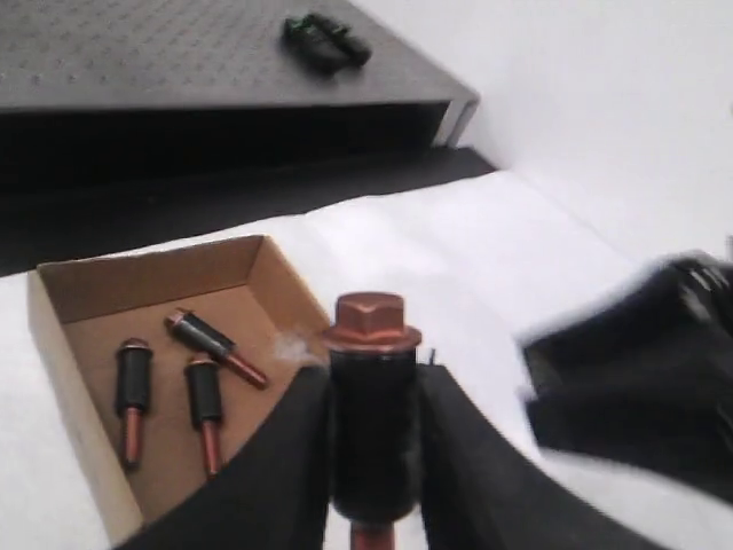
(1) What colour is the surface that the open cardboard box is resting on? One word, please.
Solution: White
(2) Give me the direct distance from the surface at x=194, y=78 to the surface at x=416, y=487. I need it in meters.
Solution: 0.451m
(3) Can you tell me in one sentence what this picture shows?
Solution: A dark gripper holds a copper-coloured bolt with a black sleeve, near an open cardboard box holding three similar bolts on a white surface.
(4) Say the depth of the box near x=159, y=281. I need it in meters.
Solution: 0.368m
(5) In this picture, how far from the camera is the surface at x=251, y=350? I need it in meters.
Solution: 0.376m
